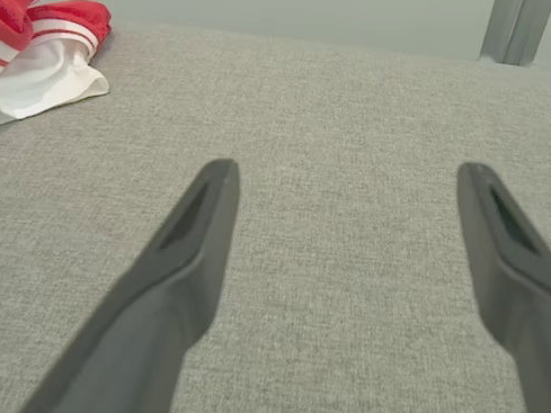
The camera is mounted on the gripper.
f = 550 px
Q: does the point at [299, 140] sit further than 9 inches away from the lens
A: yes
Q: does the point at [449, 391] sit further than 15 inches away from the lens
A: no
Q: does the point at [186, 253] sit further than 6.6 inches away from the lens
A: no
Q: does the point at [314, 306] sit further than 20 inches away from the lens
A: no
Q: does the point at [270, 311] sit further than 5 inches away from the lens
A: yes
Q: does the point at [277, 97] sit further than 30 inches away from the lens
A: no
